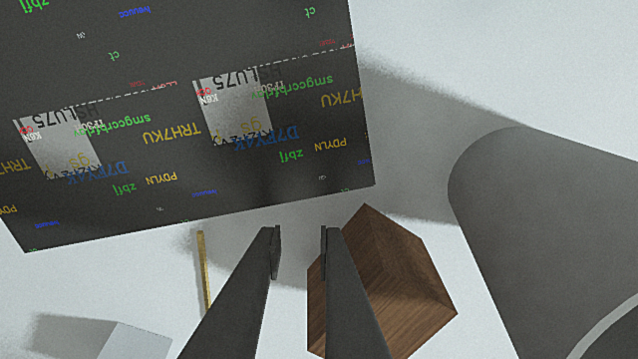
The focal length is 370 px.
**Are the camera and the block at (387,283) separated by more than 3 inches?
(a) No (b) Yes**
b

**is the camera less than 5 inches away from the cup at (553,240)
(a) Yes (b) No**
a

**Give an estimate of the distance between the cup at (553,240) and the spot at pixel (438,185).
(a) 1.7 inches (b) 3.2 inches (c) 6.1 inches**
b

